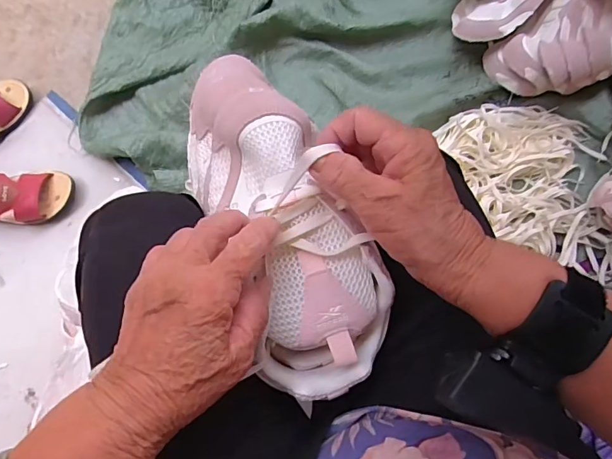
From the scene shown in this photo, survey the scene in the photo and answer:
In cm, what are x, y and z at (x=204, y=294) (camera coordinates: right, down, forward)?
(-5.2, 3.3, 22.8)

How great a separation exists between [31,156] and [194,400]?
72.4 cm

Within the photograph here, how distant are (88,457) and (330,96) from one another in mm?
709

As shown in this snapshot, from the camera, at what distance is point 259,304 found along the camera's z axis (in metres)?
0.262

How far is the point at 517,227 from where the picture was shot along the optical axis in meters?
0.744

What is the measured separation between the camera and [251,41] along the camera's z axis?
794mm

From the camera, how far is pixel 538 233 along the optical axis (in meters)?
0.728

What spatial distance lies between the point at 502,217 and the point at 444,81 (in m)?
0.276

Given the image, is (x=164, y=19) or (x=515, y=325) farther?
(x=164, y=19)

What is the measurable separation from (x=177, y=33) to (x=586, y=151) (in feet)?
2.526

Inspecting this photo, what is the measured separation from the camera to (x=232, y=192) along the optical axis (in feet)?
1.077

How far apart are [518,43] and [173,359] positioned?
0.781m

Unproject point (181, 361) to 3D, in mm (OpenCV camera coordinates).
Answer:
(-62, 65, 222)

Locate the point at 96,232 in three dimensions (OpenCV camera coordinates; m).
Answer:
(-0.153, 0.002, 0.327)

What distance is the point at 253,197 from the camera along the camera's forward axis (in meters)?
0.313

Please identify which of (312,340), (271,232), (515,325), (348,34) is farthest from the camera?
(348,34)

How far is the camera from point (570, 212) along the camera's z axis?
2.502 ft

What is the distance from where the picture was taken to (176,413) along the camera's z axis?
0.721ft

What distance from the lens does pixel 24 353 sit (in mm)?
729

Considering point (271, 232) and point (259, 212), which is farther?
point (259, 212)

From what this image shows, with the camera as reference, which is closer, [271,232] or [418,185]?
[418,185]

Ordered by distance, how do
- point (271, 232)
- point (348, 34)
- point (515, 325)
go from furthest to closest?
point (348, 34) → point (271, 232) → point (515, 325)

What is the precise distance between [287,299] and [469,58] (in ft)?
2.354
